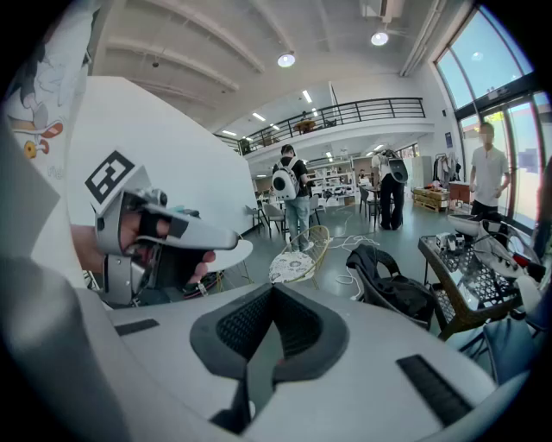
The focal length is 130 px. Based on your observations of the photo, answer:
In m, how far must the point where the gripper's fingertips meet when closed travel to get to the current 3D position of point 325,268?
1.688

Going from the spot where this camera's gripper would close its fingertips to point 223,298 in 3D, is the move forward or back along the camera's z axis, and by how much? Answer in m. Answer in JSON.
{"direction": "back", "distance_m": 0.031}

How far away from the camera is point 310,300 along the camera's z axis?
0.248 ft

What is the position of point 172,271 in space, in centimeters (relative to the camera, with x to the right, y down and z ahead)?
(-11.7, 5.8, 11.8)

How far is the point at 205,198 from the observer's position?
2047mm

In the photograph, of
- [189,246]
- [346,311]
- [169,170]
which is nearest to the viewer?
[346,311]

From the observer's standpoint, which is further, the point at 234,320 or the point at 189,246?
the point at 189,246

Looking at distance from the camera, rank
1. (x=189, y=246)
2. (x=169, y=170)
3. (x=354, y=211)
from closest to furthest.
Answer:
(x=189, y=246), (x=169, y=170), (x=354, y=211)

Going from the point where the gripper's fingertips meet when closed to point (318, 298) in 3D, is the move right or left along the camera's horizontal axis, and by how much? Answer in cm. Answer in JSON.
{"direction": "right", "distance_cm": 3.5}

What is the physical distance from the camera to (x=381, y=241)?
1.612m

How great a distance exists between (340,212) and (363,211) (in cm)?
61.7

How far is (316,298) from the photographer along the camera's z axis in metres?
0.079

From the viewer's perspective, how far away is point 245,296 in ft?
0.267

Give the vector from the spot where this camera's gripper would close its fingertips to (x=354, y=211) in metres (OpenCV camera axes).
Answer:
(2.029, -0.284, 2.995)

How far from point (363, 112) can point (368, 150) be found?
127.6 centimetres

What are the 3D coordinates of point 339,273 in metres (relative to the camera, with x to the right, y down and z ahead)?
(0.742, 0.630, 1.389)

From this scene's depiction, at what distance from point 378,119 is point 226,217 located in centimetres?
500.6

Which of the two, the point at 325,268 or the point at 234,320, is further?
the point at 325,268

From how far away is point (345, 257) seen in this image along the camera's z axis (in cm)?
161.6

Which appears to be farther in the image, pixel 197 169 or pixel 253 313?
pixel 197 169

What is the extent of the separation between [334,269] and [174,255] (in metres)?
1.687

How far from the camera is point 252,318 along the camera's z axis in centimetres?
7.7

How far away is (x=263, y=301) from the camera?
8.9 cm

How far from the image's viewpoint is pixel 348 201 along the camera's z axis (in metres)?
4.039

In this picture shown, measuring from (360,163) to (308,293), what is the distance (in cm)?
505.2

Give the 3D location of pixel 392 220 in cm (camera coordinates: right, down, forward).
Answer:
(203.1, 1.2, 185.1)

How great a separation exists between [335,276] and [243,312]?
5.190 ft
